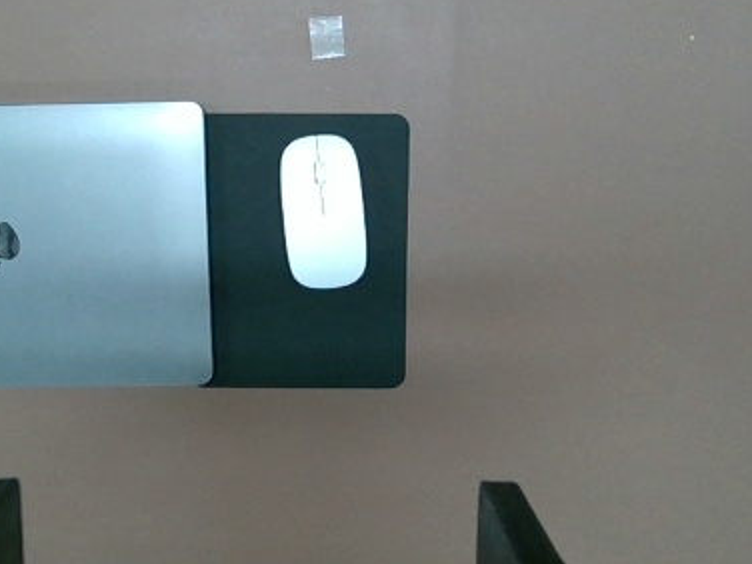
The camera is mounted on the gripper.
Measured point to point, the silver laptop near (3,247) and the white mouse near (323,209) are 9 inches apart.
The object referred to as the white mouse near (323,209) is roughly 4 inches long.
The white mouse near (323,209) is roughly 2 inches across.
